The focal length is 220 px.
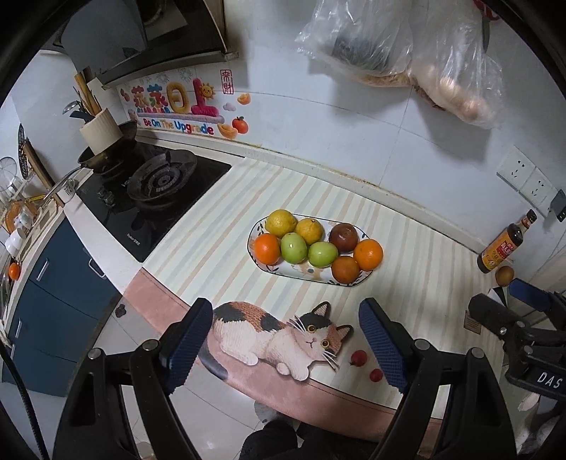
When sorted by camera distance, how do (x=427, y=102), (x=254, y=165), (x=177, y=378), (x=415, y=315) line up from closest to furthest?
(x=177, y=378), (x=427, y=102), (x=415, y=315), (x=254, y=165)

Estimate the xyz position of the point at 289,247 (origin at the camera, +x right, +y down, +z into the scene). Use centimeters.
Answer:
(0.9, 1.4, 42.3)

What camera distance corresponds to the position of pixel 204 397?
2.907 feet

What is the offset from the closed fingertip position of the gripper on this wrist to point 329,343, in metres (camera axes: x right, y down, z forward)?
(0.085, 0.161, 0.244)

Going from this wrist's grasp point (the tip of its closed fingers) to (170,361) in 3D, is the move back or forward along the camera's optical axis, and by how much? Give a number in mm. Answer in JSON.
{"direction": "back", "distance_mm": 65}

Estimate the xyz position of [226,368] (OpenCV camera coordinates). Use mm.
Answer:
(-109, 240, 344)

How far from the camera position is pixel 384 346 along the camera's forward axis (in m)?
0.08

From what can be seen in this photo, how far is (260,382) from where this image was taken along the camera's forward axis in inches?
13.08

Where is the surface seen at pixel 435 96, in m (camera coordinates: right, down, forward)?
(0.249, -0.238, 0.232)

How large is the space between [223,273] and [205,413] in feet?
3.21

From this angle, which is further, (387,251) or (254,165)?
(254,165)

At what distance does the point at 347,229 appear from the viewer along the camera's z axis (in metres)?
0.44

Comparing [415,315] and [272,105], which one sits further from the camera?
[272,105]

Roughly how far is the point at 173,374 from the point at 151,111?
41.54 inches

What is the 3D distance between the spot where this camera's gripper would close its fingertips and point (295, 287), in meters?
0.32

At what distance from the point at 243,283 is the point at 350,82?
19.42 inches

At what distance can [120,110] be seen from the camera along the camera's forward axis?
75.7 cm

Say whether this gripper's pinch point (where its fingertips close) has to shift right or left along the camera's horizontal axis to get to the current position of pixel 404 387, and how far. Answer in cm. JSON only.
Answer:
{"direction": "right", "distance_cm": 4.5}

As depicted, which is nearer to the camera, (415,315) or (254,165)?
(415,315)

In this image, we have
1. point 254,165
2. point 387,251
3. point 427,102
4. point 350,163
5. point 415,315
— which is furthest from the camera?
point 254,165

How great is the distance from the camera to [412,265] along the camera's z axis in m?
0.46

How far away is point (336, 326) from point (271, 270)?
0.17 metres

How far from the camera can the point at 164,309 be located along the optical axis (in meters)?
0.41

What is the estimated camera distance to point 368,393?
1.024 feet

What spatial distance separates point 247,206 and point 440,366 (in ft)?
1.80

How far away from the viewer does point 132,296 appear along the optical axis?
415 millimetres

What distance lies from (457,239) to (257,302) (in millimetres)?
584
